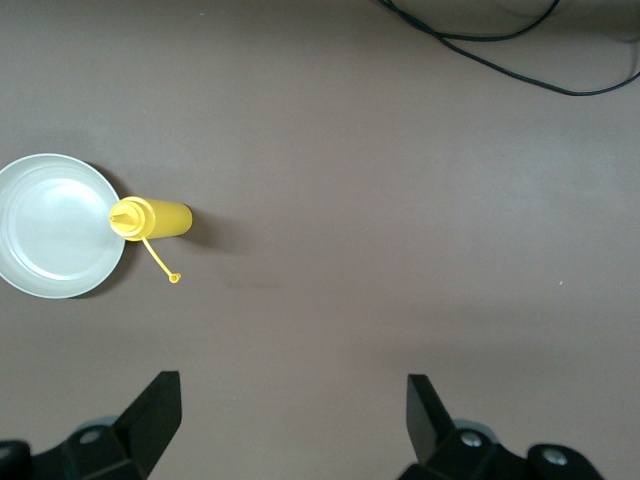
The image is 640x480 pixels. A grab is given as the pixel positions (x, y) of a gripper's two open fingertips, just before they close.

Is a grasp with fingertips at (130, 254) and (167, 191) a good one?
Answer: Yes

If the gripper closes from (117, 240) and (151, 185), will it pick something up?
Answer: Yes

